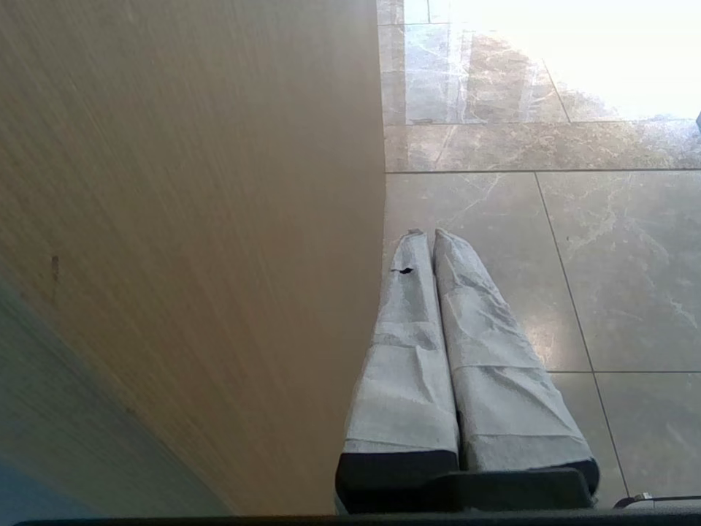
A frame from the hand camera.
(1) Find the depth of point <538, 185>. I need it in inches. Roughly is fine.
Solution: 47 in
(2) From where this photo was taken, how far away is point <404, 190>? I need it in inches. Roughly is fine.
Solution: 49 in
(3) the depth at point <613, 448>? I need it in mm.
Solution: 733 mm
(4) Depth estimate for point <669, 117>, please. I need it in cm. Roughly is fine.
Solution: 137 cm
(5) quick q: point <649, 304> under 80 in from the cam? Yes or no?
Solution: yes
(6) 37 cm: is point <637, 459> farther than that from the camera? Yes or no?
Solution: yes
